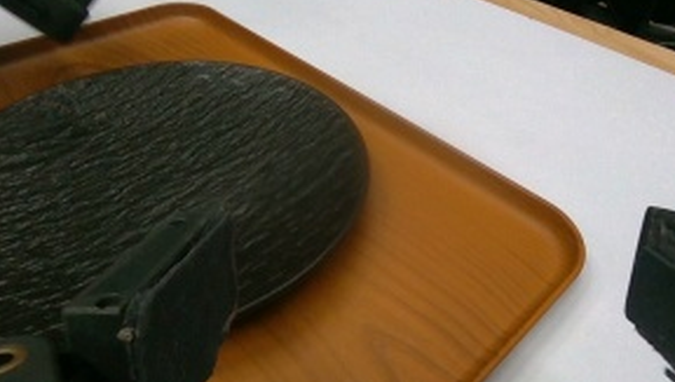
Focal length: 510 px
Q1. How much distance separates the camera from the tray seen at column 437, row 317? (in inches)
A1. roughly 8.6 inches

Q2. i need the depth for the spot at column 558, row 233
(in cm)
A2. roughly 25.2 centimeters

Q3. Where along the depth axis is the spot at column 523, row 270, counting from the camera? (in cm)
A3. roughly 23.9 centimeters

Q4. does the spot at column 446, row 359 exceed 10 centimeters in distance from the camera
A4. yes

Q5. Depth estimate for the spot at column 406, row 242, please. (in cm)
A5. roughly 25.3 centimeters

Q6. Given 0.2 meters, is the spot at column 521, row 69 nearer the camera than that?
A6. no

